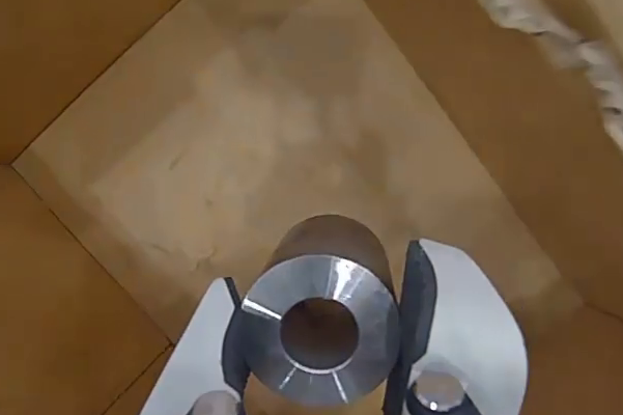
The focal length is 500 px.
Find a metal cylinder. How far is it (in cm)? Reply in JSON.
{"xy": [320, 334], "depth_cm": 11.3}
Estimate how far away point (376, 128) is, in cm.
29.4
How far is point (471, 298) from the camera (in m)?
0.098
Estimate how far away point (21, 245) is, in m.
0.258
